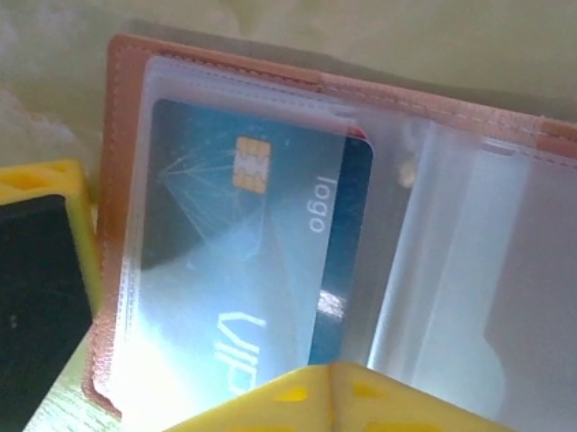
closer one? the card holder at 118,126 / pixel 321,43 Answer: Pixel 321,43
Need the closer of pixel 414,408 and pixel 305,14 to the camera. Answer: Pixel 414,408
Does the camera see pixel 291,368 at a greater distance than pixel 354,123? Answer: Yes
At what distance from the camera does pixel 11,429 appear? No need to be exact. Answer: 12 centimetres
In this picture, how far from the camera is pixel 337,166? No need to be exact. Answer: 11 centimetres
